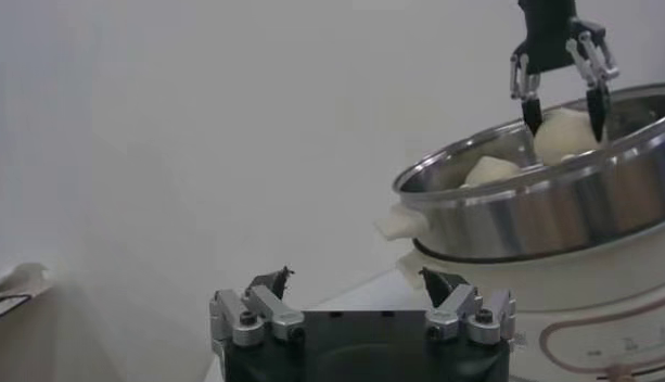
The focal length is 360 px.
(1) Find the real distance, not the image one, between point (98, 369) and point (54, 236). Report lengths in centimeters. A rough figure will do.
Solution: 28 cm
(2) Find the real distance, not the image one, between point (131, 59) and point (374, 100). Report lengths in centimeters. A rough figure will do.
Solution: 43 cm
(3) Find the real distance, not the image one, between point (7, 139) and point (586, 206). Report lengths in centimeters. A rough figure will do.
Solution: 84 cm
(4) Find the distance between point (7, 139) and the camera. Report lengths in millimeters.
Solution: 615 mm
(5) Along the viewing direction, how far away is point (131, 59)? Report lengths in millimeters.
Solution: 611 mm
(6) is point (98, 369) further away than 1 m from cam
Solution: nope
